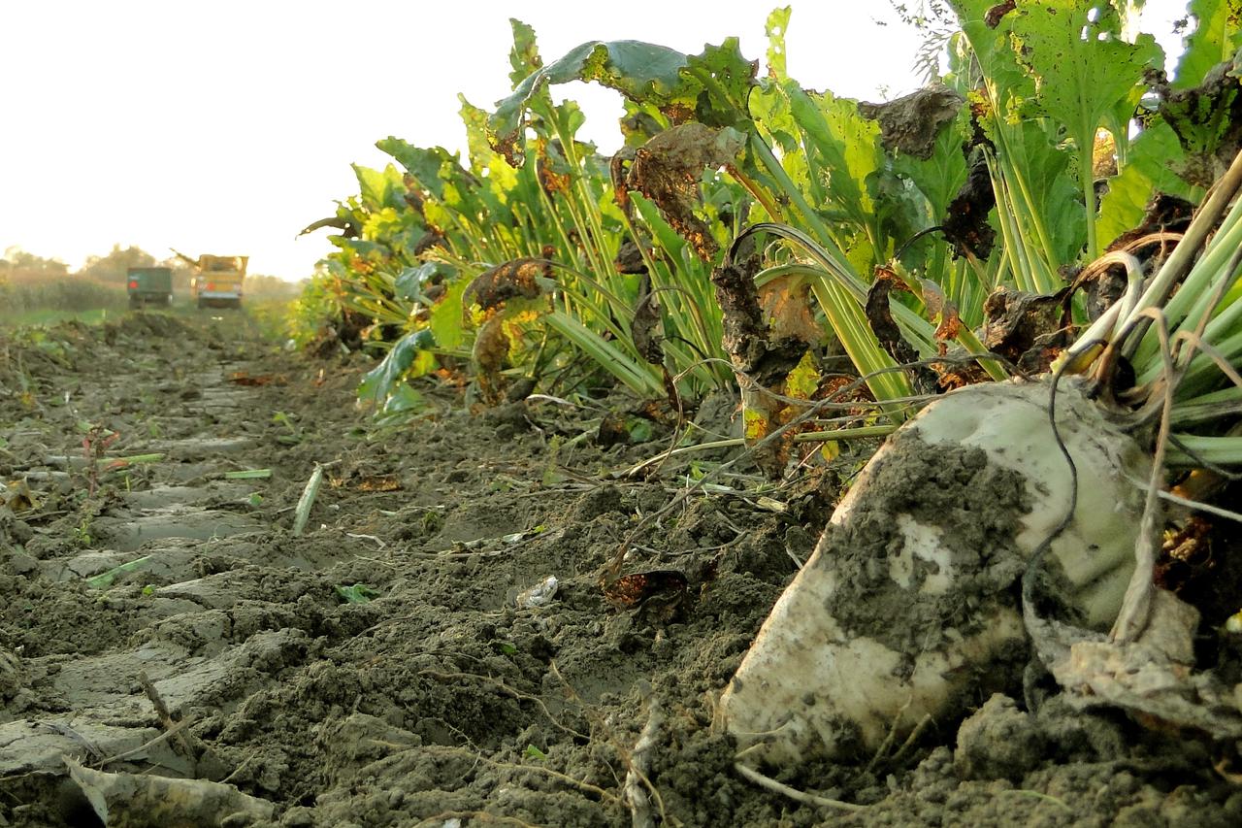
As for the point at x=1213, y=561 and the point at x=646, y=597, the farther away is the point at x=646, y=597.
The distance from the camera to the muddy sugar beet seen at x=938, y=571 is 59.0 centimeters.
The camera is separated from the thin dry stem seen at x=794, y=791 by 56.4 centimeters.
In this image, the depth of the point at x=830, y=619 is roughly 60.2 centimeters.
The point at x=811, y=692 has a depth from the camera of 60.0 centimeters.
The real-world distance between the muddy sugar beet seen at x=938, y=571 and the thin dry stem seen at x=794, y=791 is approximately 11.1 centimeters.
